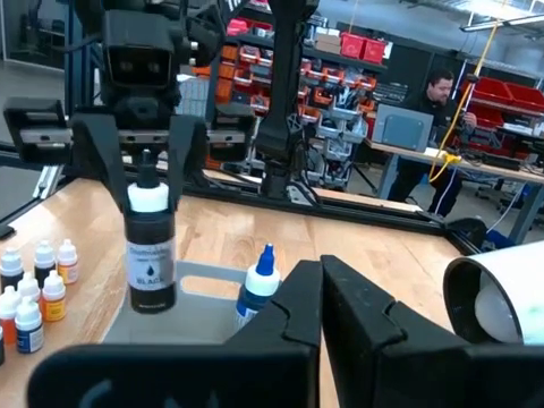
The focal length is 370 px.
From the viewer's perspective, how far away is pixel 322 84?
219.0cm

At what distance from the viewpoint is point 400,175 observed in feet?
8.567

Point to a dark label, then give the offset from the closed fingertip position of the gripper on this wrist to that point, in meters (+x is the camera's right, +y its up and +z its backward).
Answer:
(150, 255), offset (-0.098, -0.016, -0.149)

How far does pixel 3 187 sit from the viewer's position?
2340 millimetres

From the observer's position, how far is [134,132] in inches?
11.82

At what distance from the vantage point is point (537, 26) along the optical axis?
13.113ft

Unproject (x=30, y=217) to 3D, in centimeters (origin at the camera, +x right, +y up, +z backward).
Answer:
(-32.9, -1.8, -51.0)

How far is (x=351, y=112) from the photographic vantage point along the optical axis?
2.137 meters

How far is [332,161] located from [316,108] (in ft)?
1.100

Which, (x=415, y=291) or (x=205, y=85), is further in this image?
(x=205, y=85)

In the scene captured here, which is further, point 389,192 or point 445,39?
point 445,39

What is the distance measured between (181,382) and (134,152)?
0.296 meters

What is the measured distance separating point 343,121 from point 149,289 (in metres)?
2.036

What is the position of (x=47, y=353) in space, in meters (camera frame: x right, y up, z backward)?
(-0.187, -0.124, -0.310)

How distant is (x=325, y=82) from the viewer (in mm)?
2173

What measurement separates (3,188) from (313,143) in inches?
76.05

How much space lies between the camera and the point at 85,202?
586 millimetres

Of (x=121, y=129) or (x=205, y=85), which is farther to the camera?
(x=205, y=85)
